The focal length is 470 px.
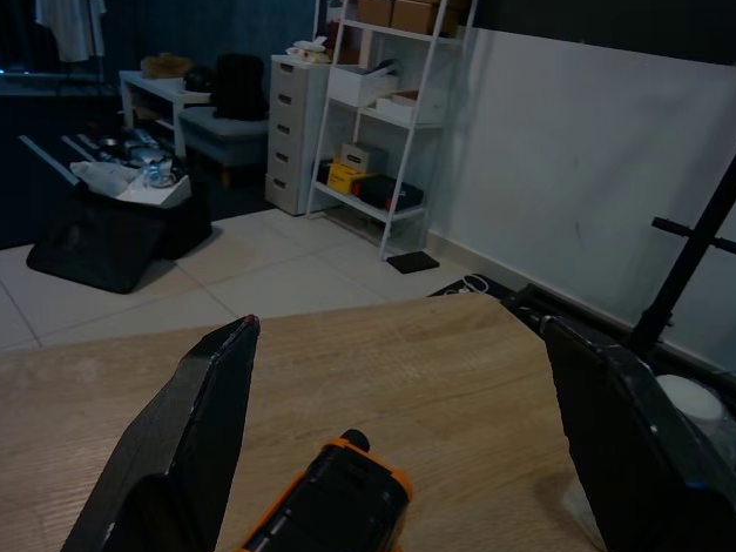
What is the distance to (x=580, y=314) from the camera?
1.424 m

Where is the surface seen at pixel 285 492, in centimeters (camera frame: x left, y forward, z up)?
(3.9, 21.9, -10.2)

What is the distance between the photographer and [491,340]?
0.474 metres

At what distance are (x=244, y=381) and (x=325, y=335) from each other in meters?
0.341

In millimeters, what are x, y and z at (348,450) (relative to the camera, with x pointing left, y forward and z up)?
(10, 240, -90)

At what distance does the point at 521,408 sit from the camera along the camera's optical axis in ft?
1.287

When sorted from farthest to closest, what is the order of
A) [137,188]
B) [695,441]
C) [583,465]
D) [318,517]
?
[137,188] > [318,517] > [583,465] > [695,441]

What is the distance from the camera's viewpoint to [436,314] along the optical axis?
19.49 inches

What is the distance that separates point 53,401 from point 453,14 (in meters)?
1.565

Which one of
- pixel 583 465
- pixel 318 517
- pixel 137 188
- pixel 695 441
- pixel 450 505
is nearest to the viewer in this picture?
pixel 695 441

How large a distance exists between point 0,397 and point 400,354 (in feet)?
0.989

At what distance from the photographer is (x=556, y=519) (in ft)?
0.988

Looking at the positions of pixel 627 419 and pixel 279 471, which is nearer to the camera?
pixel 627 419

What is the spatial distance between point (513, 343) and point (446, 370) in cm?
9.9

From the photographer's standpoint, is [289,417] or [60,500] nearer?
[60,500]

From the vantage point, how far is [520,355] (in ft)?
1.509

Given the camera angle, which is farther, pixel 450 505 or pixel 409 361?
pixel 409 361

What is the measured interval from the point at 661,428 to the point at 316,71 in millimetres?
1808

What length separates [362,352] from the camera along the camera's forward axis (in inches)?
16.40

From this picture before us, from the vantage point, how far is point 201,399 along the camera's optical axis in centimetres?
7.4

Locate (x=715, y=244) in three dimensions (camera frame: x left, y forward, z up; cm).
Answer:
(-85.3, 113.7, 7.6)

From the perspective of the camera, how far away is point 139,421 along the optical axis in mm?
74
